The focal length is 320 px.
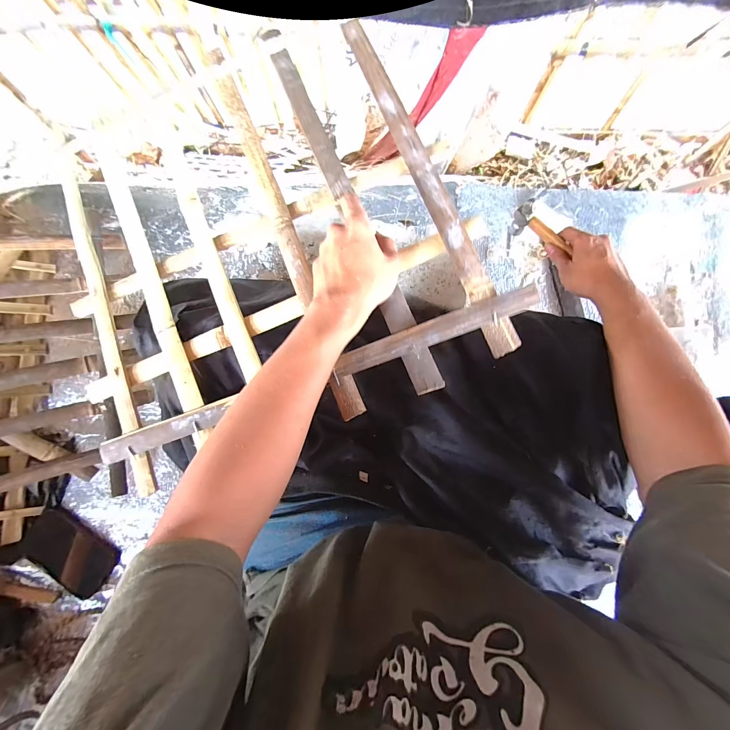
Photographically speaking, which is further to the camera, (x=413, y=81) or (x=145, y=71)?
(x=145, y=71)

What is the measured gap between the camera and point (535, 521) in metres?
0.382

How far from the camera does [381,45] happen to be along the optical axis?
0.811m

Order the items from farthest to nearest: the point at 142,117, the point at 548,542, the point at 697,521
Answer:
the point at 142,117 > the point at 548,542 > the point at 697,521

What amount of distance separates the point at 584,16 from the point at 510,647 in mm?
1413

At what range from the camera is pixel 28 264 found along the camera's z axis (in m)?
0.591

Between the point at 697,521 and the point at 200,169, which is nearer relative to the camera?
the point at 697,521

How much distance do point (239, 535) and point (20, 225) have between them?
33.03 inches

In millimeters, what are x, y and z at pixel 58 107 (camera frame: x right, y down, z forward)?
(-1215, -1021, 1254)

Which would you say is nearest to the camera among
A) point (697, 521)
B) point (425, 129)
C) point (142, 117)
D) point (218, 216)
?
point (697, 521)

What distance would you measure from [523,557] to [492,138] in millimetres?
1203

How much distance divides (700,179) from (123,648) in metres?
1.783

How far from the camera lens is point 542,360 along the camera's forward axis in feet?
1.258

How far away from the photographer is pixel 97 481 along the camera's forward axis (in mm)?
570

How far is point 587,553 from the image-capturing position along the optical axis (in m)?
0.364

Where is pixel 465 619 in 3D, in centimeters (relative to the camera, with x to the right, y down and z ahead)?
(9.0, 22.7, 28.2)

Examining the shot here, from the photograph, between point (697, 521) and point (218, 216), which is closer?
point (697, 521)

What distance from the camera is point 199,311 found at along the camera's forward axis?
41.2 cm

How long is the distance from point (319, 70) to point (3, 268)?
111.6 cm

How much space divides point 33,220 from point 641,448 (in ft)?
3.582

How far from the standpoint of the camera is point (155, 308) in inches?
15.27

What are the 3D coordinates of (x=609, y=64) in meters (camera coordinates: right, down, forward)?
(0.774, -0.952, 1.000)

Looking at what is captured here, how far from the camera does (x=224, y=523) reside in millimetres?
245
